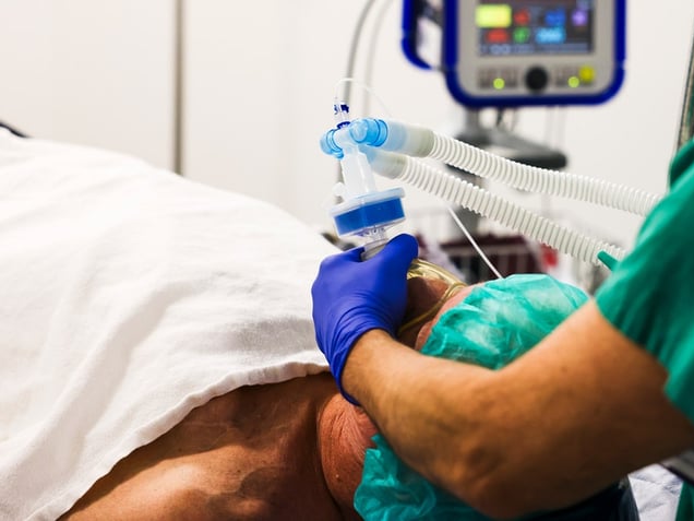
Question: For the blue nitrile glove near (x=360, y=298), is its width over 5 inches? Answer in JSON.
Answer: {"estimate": false}

